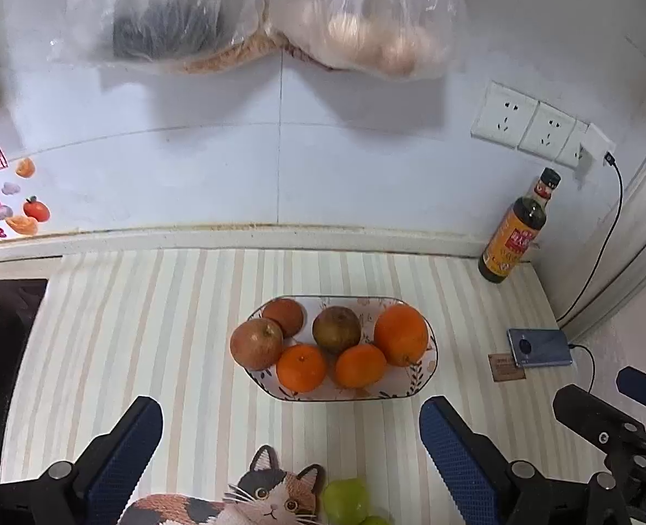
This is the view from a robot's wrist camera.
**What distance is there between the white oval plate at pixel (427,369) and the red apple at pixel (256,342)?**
24.5 cm

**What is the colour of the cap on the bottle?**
The cap on the bottle is black.

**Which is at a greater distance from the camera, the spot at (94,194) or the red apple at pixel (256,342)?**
The spot at (94,194)

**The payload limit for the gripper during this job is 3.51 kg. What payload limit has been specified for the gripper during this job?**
The specified payload limit is 3.51 kg.

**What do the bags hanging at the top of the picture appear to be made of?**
The bags appear to be made of clear plastic.

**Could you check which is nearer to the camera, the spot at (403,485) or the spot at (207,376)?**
The spot at (403,485)

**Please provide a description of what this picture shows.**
The picture shows a plate of assorted round fruit on a striped surface against a tiled wall, with a bottle, a small rectangular device, a printed cat and green round items nearby, and black and blue gripper parts at the edges.

